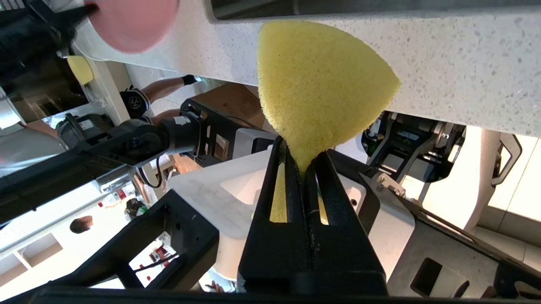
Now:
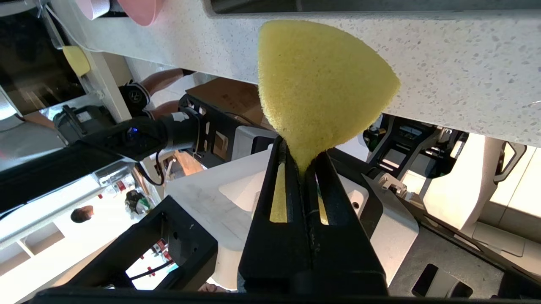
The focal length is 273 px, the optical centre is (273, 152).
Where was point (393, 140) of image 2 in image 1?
[391, 145]
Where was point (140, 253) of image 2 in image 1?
[143, 244]
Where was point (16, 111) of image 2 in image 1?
[20, 119]
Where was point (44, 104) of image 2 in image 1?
[45, 113]
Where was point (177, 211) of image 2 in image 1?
[180, 203]
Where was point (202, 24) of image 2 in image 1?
[204, 30]
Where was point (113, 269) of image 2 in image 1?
[117, 260]
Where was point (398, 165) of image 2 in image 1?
[396, 170]
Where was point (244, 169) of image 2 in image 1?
[244, 167]
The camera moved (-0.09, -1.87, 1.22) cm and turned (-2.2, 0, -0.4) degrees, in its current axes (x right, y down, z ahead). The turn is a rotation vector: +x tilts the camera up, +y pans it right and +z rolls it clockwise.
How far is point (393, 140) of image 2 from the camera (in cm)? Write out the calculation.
Match in image 1: (391, 145)
Lens distortion: small
Without the rotation = (391, 145) rotated by (2.2, 0, 0.4) degrees = (391, 135)
Shift in y = 135 - 140 = -5 px, too small to triangulate
Depth ≈ 98.1 cm
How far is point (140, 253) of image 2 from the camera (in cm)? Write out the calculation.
Match in image 1: (143, 244)
Lens distortion: small
Without the rotation = (143, 244) rotated by (2.2, 0, 0.4) degrees = (144, 232)
Shift in y = 232 - 253 = -21 px
Pixels from centre = 232 - 152 = 80 px
Depth = (focal length * move down - pixels from centre * move ahead) / shift = (273 * (-1.87) - 80 * 1.22) / (-21) = (-510.51 - 97.6) / (-21) = -608.11 / (-21) = 29.0 cm
